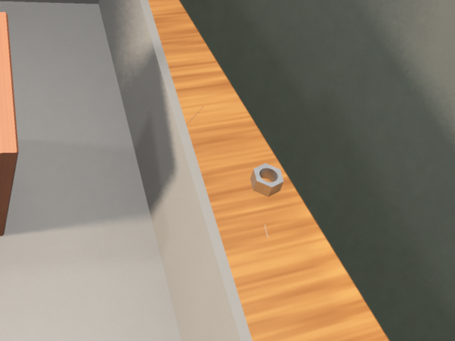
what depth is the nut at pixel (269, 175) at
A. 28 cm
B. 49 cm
B.
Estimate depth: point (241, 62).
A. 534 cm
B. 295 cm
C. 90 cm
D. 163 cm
C.
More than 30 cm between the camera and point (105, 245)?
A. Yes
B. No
A.
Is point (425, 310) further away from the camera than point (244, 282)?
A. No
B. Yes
B.
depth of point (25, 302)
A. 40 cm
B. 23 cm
A.
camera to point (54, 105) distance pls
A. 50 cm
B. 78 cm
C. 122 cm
A.
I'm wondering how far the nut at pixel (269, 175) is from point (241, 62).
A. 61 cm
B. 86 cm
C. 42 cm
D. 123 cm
C.
